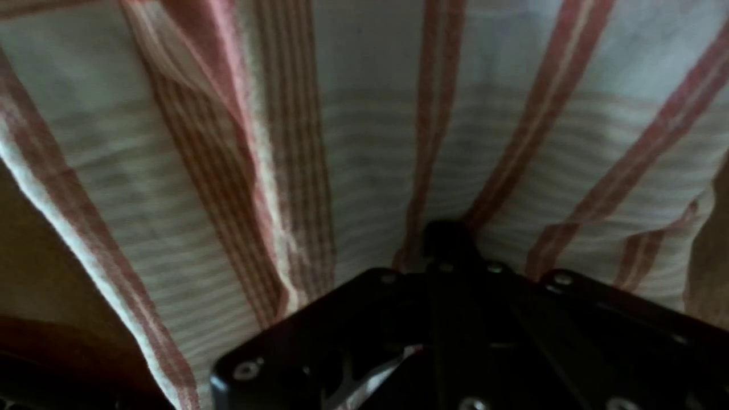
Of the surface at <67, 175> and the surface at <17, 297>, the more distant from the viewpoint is the surface at <17, 297>.
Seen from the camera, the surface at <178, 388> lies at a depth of 16.4 centimetres.
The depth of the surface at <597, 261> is 14.6 centimetres.
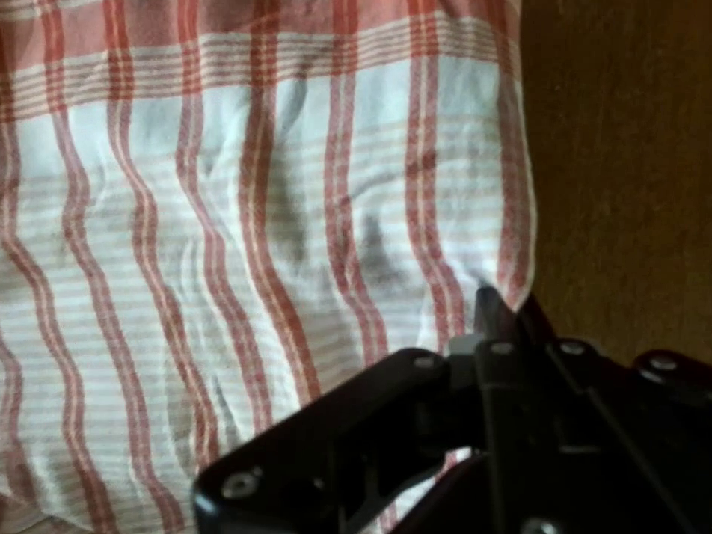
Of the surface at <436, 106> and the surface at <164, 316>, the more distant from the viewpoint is the surface at <164, 316>.
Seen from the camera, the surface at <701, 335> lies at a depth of 27.5 centimetres.
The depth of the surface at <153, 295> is 22.4 centimetres.
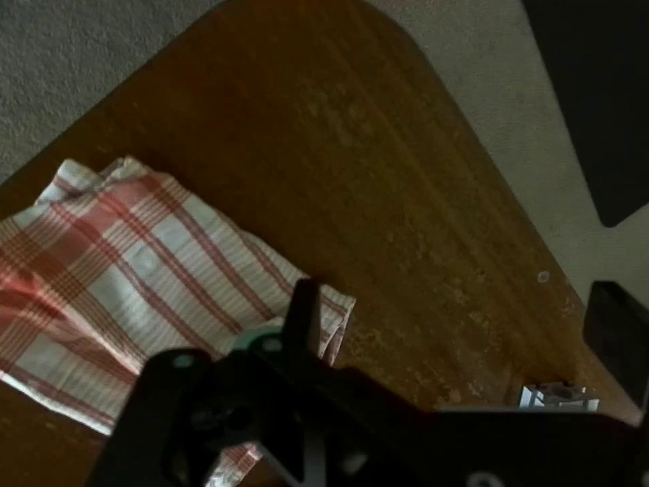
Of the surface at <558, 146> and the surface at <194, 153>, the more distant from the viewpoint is the surface at <558, 146>.
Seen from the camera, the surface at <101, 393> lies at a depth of 41.1 centimetres.
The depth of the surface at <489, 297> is 53.4 centimetres.
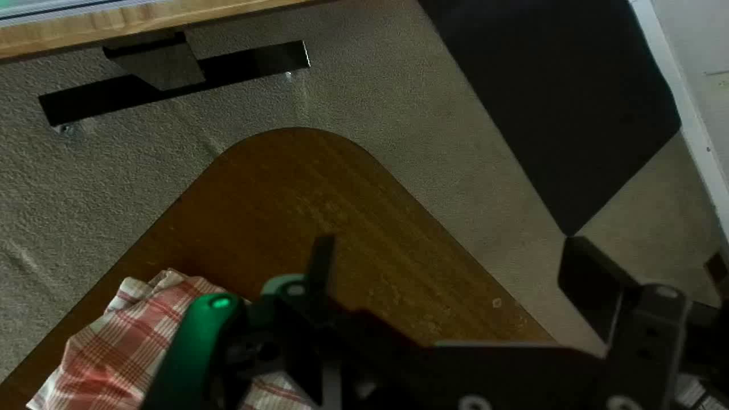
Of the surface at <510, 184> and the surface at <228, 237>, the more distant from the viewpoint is the surface at <510, 184>.
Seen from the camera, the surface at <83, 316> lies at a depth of 44.4 centimetres.
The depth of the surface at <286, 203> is 49.4 centimetres.
